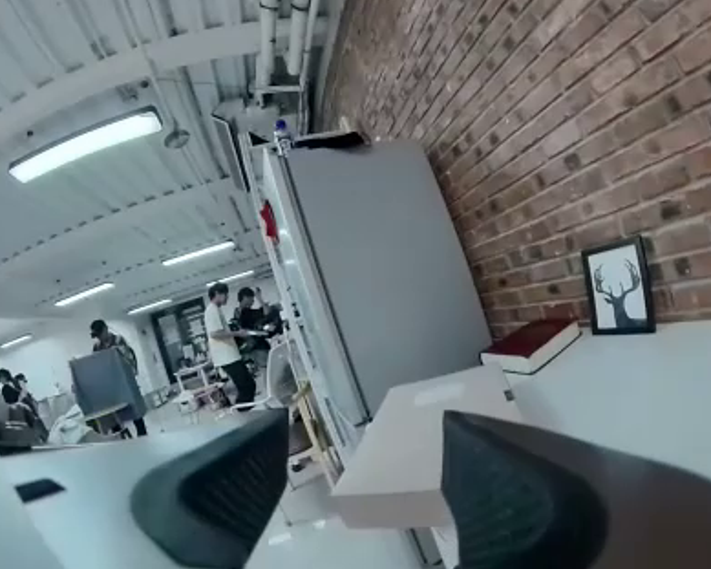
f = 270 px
Relative to the camera, the spot at pixel (360, 167) sits at a depth of 85.6cm.
Of the two, the spot at pixel (392, 110) and the spot at pixel (521, 339), the farther is the spot at pixel (392, 110).
The spot at pixel (412, 105) has a depth from the camera of 100.1cm.
